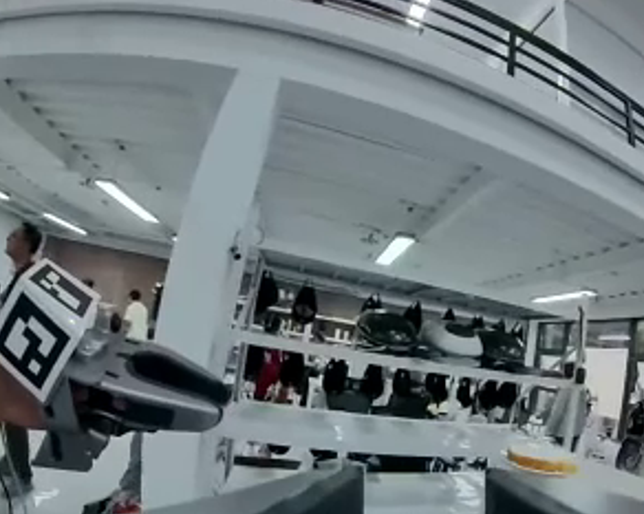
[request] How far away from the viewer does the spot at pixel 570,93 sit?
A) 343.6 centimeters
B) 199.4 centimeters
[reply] B
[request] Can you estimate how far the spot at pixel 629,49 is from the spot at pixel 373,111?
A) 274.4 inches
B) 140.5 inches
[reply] B
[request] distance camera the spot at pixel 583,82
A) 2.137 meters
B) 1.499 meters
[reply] A
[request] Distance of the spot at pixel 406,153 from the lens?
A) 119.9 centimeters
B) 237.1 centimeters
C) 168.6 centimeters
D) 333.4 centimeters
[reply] B
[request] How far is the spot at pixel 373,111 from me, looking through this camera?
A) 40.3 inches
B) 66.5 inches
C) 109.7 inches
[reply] B
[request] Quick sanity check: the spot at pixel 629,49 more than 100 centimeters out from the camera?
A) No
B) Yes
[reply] B
